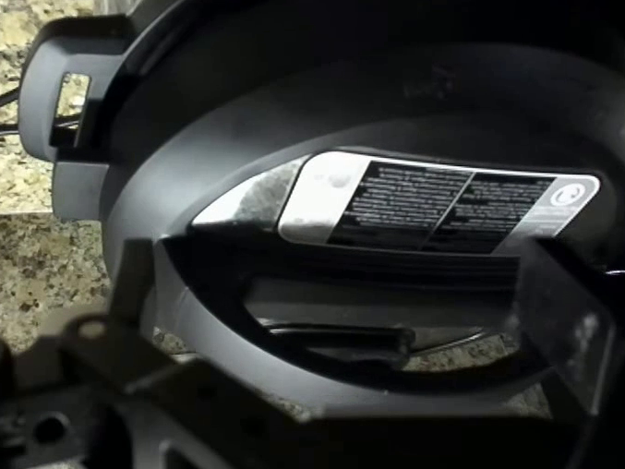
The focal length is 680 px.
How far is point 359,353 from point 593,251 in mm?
99

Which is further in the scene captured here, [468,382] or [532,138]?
[468,382]

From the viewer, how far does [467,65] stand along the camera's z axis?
0.203 meters

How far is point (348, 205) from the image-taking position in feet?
0.766

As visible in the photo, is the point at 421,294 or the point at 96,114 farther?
the point at 421,294

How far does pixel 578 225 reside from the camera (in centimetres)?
26.7

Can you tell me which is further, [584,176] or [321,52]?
[584,176]

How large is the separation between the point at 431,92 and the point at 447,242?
76 mm

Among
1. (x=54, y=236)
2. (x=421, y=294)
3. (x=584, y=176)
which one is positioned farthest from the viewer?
(x=54, y=236)

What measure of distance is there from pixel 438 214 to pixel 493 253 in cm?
4.0

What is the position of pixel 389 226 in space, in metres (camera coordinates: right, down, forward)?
(0.026, -0.003, 0.248)

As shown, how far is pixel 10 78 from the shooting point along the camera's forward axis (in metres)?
0.457

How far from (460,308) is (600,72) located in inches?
3.94

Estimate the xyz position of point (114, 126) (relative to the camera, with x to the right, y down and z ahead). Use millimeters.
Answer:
(-70, -38, 232)

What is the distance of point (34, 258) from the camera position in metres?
0.575

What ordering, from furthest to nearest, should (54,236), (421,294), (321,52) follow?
(54,236) → (421,294) → (321,52)

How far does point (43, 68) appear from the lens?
219 mm

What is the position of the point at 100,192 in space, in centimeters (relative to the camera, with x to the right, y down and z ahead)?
(-7.9, -1.6, 24.3)

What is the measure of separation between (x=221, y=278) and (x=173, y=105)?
0.208 feet

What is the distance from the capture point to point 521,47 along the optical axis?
20.7 centimetres

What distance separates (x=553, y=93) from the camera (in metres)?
0.216

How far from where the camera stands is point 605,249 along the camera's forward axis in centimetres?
28.5
